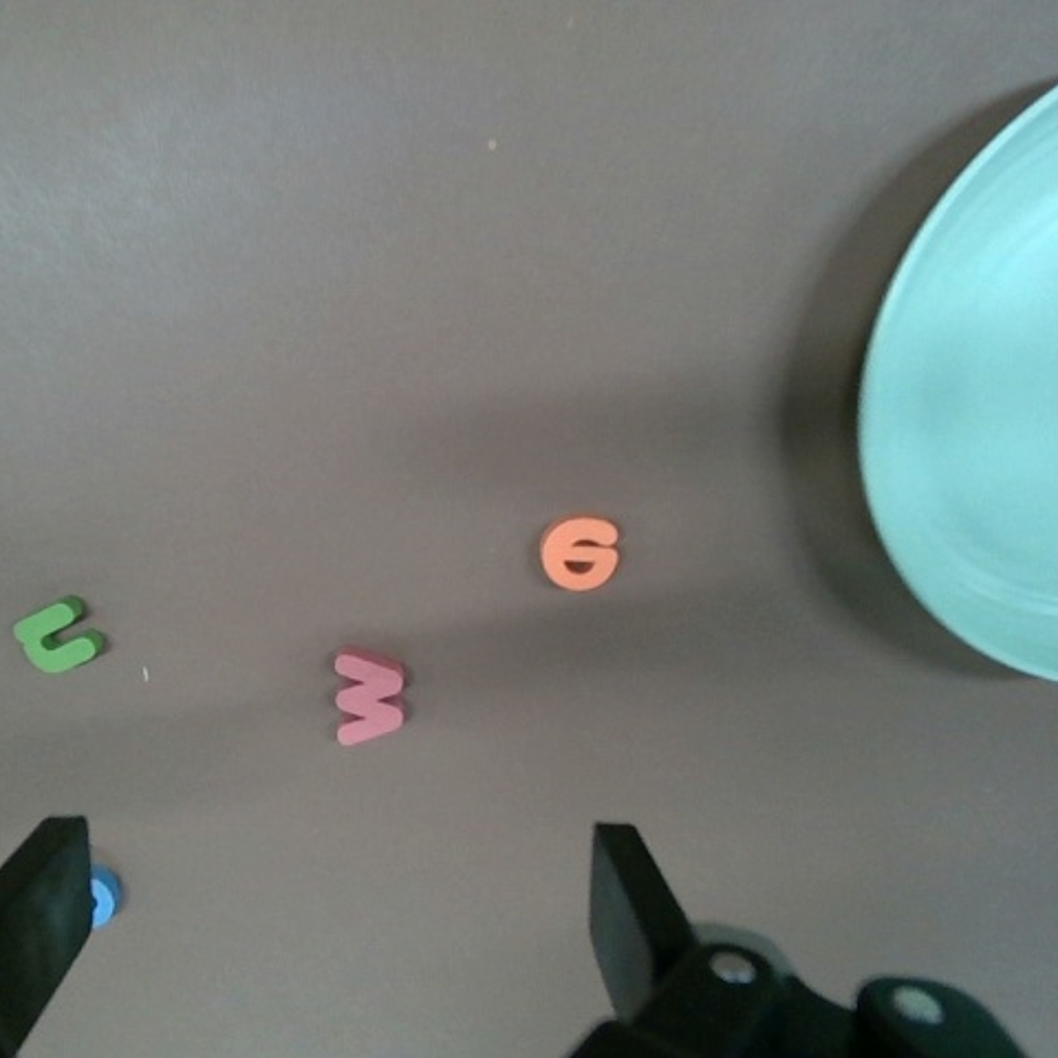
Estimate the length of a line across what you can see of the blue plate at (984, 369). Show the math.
Actual span ≈ 15.1 cm
Edges: (981, 153), (981, 651)
Apparent span = 651 - 153 = 498 px
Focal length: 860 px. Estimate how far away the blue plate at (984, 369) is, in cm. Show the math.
Depth = focal length × actual span / apparent span = 860 × 15.1 / 498 = 26.1 cm
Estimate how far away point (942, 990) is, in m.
0.097
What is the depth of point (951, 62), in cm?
25.2
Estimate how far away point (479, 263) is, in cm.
27.2
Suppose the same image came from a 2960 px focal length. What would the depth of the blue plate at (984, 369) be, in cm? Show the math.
Depth = focal length × actual span / apparent span = 2960 × 15.1 / 498 = 89.8 cm
